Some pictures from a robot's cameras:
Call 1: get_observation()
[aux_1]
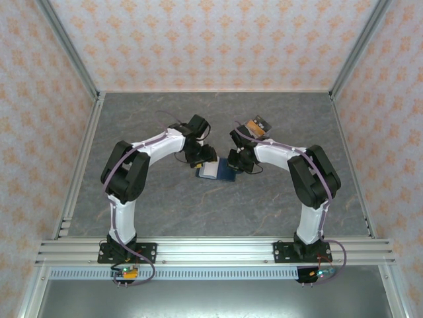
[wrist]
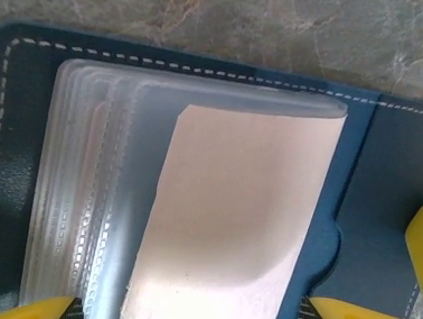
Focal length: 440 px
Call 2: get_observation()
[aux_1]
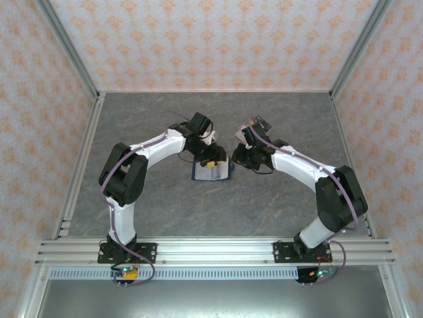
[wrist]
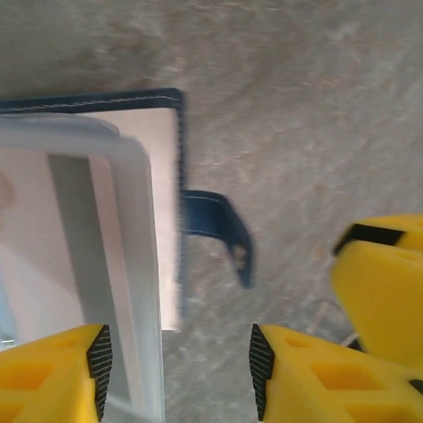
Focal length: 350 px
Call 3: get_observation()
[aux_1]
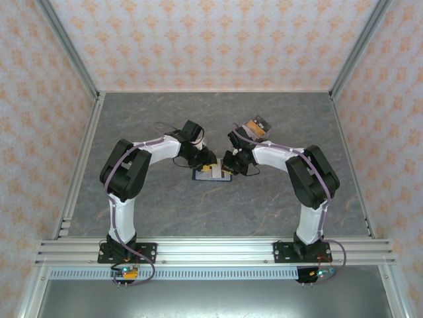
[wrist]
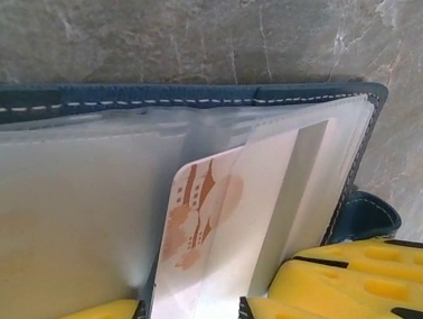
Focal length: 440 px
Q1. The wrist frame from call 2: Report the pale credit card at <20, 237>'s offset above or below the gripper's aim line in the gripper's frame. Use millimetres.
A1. 9 millimetres up.

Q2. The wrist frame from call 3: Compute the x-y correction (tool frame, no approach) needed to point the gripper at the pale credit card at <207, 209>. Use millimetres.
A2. 4 millimetres right, 18 millimetres up.

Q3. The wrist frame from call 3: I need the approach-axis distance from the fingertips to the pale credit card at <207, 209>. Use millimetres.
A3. 14 millimetres.

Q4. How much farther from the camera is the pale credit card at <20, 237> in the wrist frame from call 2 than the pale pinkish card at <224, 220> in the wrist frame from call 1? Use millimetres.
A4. 25 millimetres.

